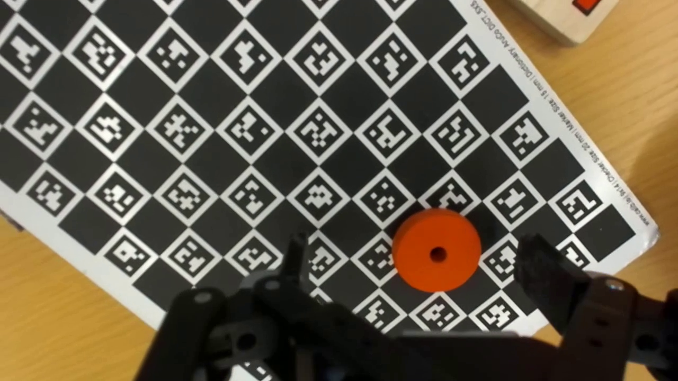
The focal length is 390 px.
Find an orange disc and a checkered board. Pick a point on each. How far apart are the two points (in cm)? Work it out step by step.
Orange disc: pixel (436, 241), depth ≈ 16.2 cm
Checkered board: pixel (224, 125), depth ≈ 15.8 cm
Offset across the image ≈ 9.9 cm
Depth offset = 16.2 - 15.8 = 0.4 cm
Total distance = √(offset across the image² + depth offset²) = √(9.9² + 0.4²) = 9.9 cm
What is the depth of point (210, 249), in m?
0.17
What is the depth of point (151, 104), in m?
0.15
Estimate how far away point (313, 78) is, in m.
0.15
